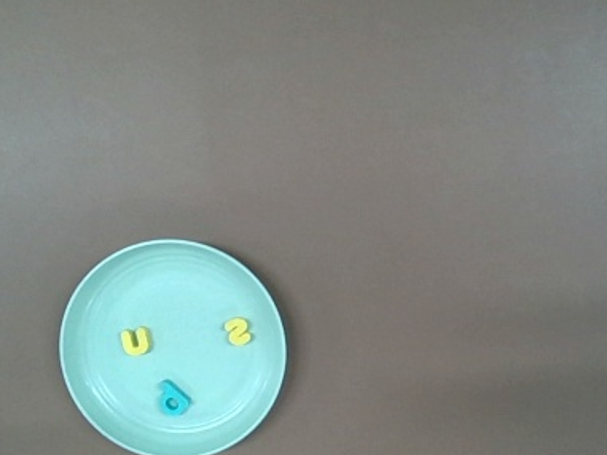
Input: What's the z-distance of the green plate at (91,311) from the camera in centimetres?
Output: 54.6
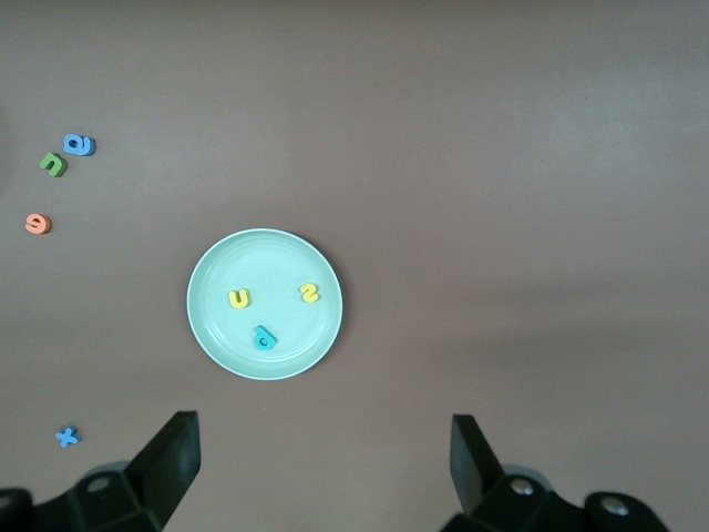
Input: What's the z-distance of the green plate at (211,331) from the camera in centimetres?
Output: 56.8
